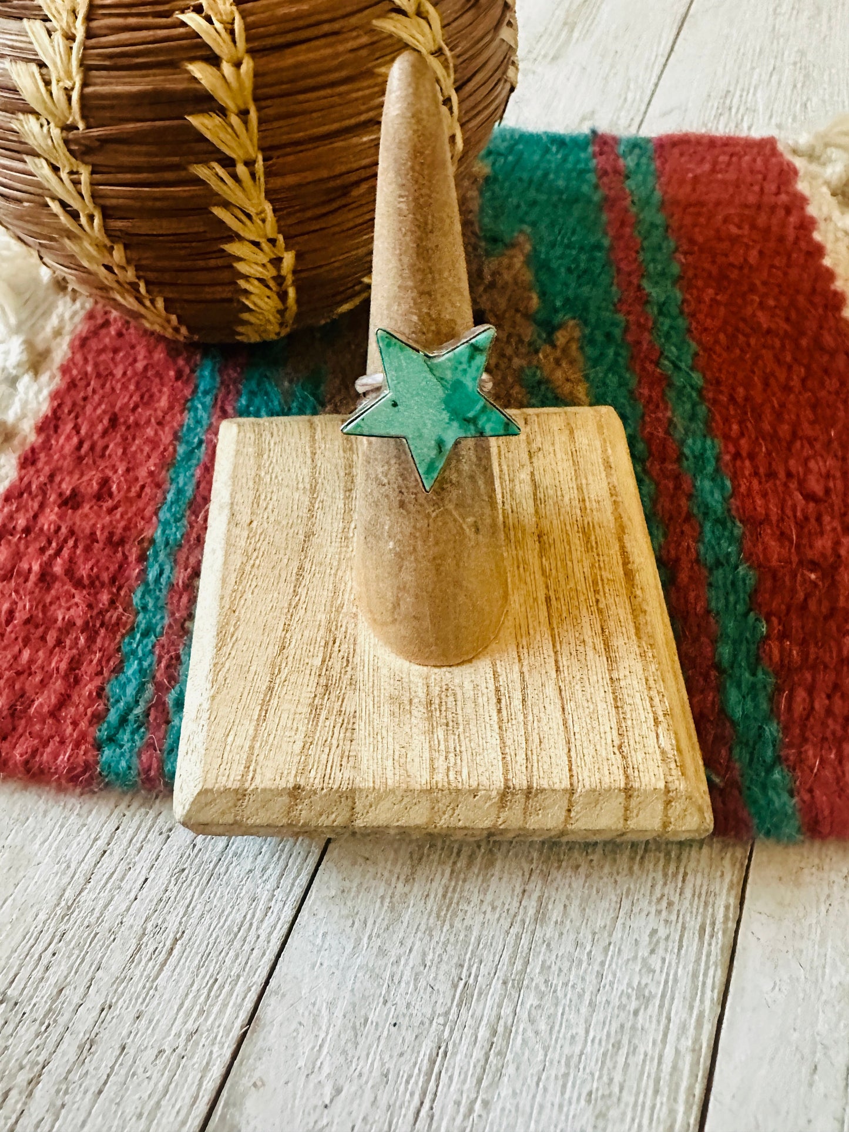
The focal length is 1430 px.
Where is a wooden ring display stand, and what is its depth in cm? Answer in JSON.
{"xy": [435, 597], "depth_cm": 21.1}
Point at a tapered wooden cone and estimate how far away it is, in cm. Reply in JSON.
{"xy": [427, 309], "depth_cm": 19.9}
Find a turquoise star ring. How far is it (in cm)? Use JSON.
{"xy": [430, 399], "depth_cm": 19.5}
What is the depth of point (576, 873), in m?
0.22
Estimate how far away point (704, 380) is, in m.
0.28
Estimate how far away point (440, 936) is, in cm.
21.8
